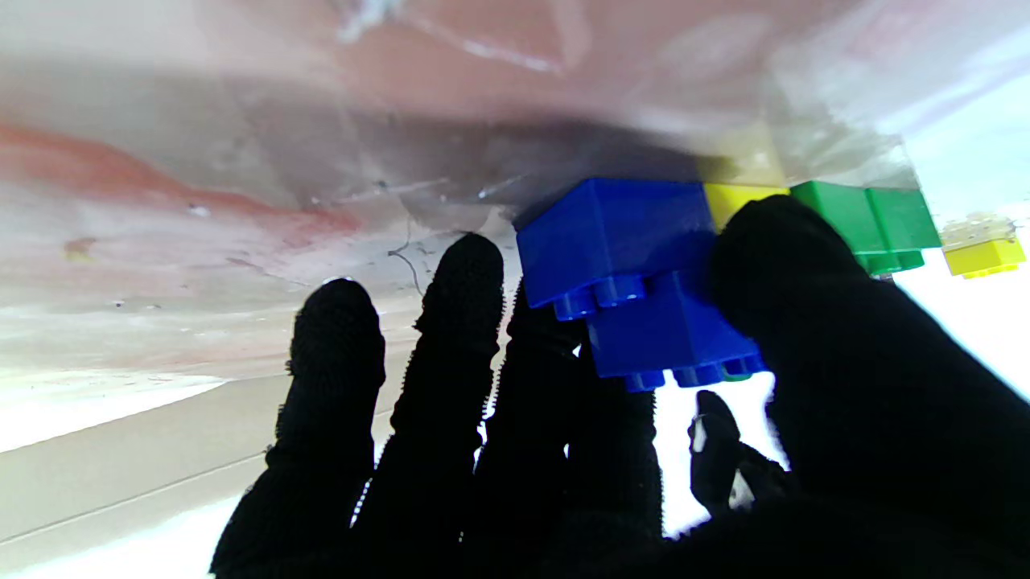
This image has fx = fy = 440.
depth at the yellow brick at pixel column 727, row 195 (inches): 3.7
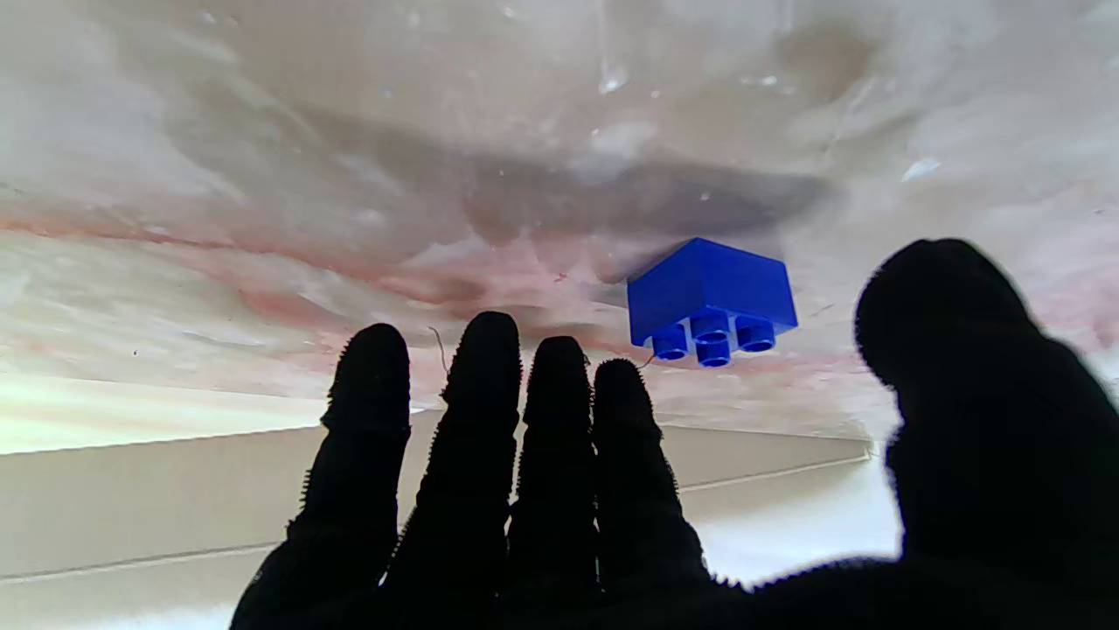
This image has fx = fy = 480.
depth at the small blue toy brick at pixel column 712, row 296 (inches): 4.8
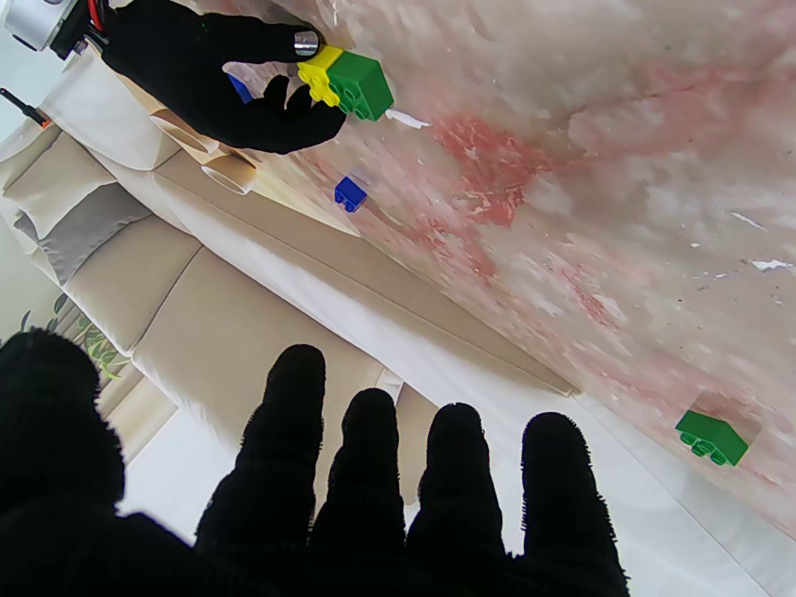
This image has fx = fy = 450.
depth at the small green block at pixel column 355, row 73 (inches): 10.6
